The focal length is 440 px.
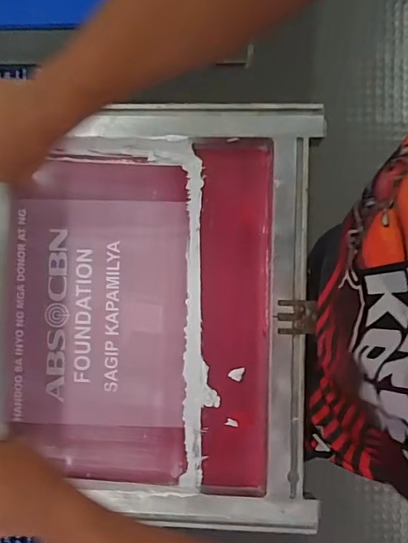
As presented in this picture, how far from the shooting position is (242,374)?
515 millimetres

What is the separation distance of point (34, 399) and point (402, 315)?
0.387m

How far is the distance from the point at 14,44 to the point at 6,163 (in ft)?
0.798

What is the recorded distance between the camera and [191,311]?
1.719ft

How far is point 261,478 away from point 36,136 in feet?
1.433

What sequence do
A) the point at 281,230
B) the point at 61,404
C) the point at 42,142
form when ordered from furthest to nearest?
the point at 281,230 > the point at 61,404 > the point at 42,142

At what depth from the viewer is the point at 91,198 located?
52.8 centimetres

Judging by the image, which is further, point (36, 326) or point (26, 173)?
point (36, 326)

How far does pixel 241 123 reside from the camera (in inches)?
21.45

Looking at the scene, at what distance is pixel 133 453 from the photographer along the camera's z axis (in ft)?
1.597

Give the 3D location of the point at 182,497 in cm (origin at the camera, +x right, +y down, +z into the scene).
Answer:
(-2.4, 25.5, 46.1)

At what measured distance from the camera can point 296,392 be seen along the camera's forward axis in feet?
1.663

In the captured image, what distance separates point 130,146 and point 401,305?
354 millimetres

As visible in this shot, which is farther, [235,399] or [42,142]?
[235,399]

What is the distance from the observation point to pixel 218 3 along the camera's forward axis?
298 millimetres

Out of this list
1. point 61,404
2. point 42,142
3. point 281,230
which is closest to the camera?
point 42,142

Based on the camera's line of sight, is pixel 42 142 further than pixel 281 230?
No

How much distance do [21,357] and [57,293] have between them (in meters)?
0.089

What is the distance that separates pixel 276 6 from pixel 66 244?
324 millimetres

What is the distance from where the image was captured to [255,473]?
50.2 cm

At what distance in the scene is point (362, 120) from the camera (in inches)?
60.54

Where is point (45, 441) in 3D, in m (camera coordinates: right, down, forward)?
(-0.188, 0.203, 0.473)

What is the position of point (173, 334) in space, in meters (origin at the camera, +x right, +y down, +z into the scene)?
(-0.039, 0.078, 0.517)
